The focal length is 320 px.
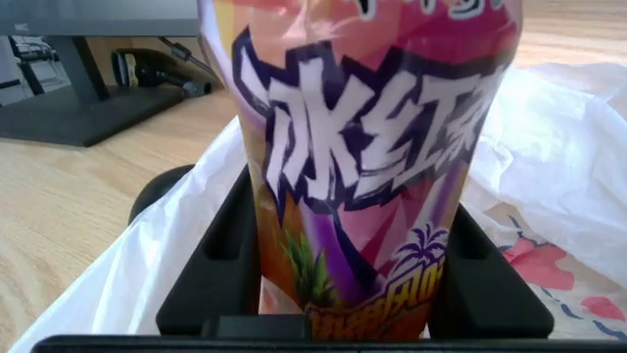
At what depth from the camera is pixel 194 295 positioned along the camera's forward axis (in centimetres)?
6.9

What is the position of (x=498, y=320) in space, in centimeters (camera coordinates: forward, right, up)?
(6.7, 3.9, -3.0)

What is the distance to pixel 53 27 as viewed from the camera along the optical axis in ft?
1.24

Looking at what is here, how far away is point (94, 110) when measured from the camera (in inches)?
17.18

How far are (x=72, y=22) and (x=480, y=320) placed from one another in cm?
48.6

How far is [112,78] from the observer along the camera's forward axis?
1.730ft

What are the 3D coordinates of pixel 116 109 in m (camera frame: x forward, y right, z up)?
(0.434, -0.266, 0.091)

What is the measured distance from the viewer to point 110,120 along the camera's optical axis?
401mm

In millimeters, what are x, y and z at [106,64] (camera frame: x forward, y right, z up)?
(513, -330, 180)

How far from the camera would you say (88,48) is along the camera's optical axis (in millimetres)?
443

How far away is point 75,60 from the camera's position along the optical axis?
0.44m

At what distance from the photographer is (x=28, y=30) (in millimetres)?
384

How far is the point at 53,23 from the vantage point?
0.38 metres
